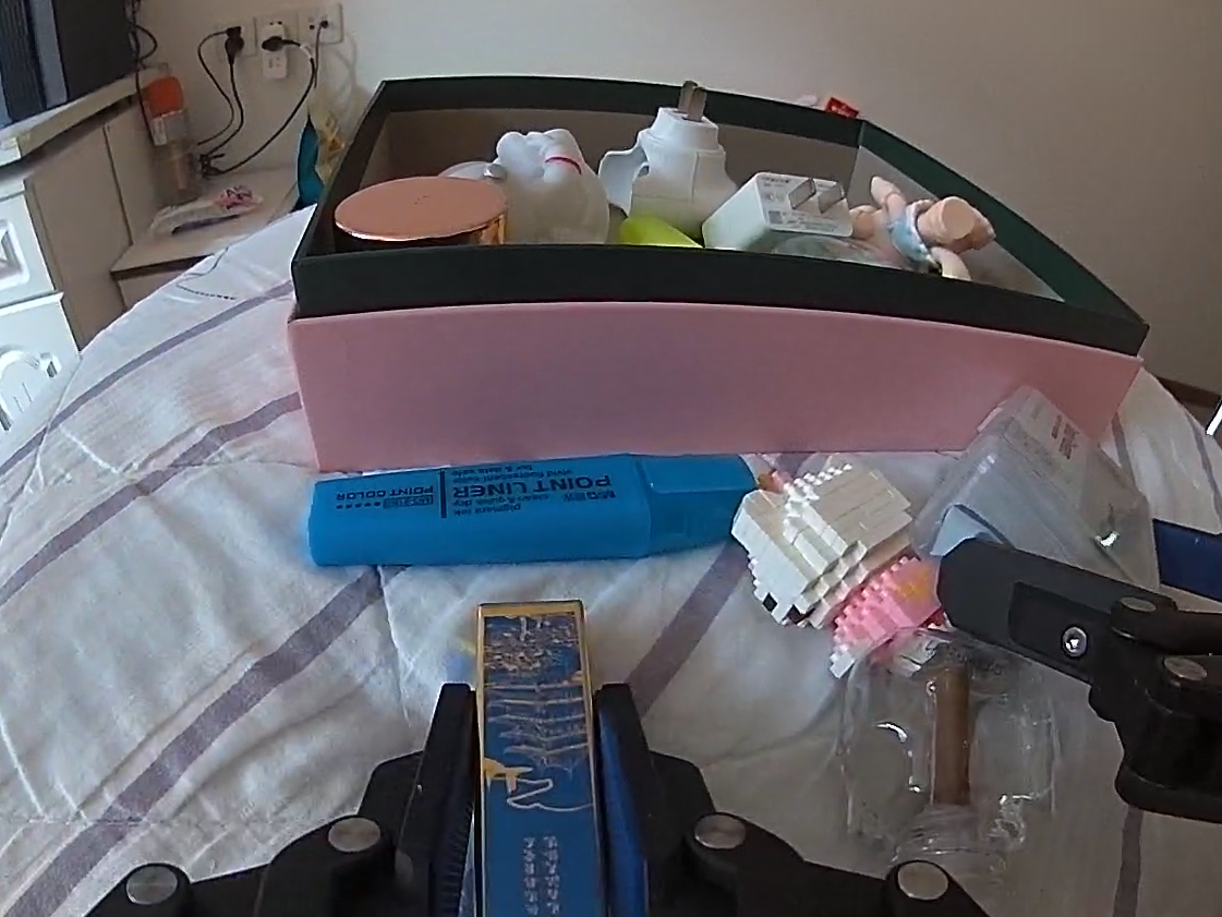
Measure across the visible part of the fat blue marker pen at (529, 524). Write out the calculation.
True span: about 2.3 cm
Opposite edges: (528, 461), (531, 563)
Apparent span = sqrt((531 - 528)^2 + (563 - 461)^2) = 102 px
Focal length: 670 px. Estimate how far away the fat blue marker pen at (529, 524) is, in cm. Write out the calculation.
Distance = focal length * true span / apparent span = 670 * 2.3 / 102 = 15.1 cm
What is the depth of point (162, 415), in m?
0.176
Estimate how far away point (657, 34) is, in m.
1.015
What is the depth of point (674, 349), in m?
0.151
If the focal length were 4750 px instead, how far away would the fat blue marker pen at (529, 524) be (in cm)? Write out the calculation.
Distance = focal length * true span / apparent span = 4750 * 2.3 / 102 = 107.1 cm
